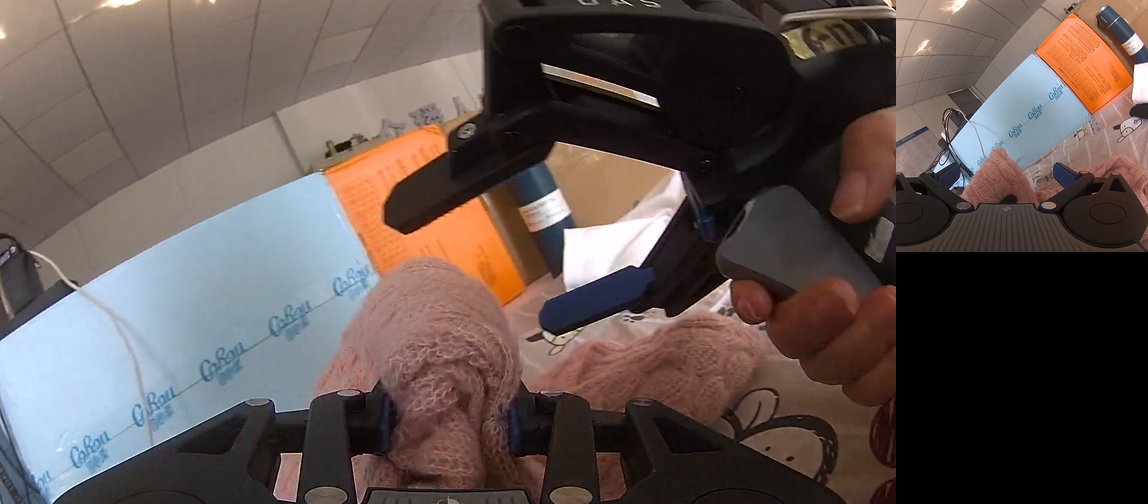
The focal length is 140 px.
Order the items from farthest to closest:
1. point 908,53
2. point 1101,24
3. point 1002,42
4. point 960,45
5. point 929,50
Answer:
point 1002,42 → point 960,45 → point 929,50 → point 908,53 → point 1101,24

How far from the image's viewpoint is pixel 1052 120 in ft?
1.44

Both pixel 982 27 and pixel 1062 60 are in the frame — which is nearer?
pixel 1062 60

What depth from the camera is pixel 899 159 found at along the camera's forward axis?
67.29 inches

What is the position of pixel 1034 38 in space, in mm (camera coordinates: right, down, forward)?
(405, -2447, 3498)

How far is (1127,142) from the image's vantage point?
20.6 centimetres

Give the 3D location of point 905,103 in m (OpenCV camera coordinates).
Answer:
(-2.353, -0.478, 2.223)

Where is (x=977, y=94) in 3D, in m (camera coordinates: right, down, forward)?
(-1.450, -1.036, 4.545)

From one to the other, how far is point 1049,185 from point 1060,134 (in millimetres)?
216

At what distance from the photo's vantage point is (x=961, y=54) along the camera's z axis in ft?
8.62

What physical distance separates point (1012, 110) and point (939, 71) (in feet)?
9.36

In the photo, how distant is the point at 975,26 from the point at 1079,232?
118.23 inches

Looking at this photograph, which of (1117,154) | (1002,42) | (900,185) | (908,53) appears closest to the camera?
(900,185)

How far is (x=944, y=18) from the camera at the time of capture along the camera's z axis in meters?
1.45

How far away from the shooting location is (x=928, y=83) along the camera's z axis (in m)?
2.45

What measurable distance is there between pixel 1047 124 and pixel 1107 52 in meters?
0.31

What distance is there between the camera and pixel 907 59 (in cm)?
150.0

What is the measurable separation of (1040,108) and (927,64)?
2.54 meters

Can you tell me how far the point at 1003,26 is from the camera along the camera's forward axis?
2870 millimetres

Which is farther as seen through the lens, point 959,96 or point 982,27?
point 959,96

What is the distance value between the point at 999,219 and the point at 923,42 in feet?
7.96

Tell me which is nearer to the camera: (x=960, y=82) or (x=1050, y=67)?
(x=1050, y=67)

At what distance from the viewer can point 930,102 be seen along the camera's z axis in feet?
9.58
